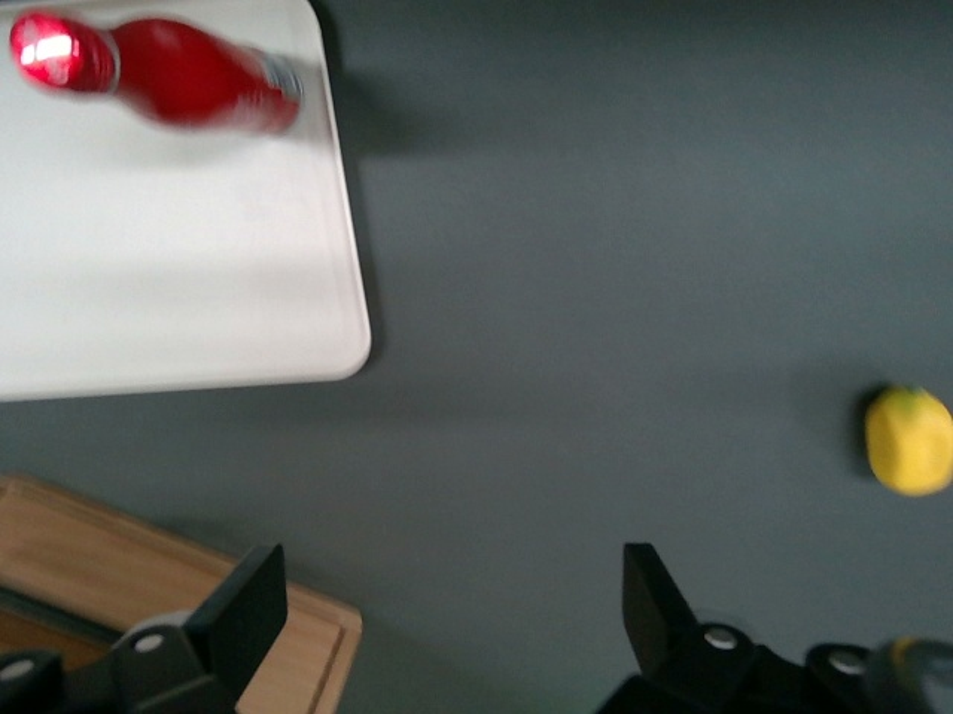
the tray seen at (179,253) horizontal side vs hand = left
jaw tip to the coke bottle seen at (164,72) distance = 22.5 cm
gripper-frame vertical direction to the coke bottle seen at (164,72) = up
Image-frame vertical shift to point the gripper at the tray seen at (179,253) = up
